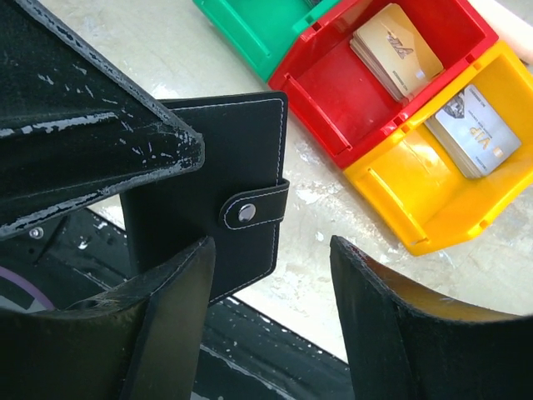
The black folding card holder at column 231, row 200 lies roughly 26 millimetres from the fingertips.
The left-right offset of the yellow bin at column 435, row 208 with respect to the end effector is 186 millimetres to the right.
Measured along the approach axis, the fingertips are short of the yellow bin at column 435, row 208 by 151 millimetres.
